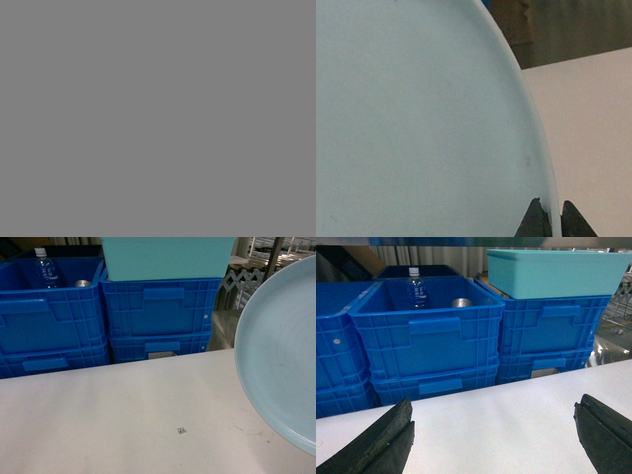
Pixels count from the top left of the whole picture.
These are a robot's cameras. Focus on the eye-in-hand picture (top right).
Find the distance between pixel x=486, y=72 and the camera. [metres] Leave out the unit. 0.107
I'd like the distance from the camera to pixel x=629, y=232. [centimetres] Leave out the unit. 38.1
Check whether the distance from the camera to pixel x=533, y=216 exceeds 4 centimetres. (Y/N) Y.
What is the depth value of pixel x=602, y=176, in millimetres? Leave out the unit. 430
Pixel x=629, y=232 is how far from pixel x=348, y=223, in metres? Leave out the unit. 0.311
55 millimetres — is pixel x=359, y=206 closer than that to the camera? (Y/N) N.
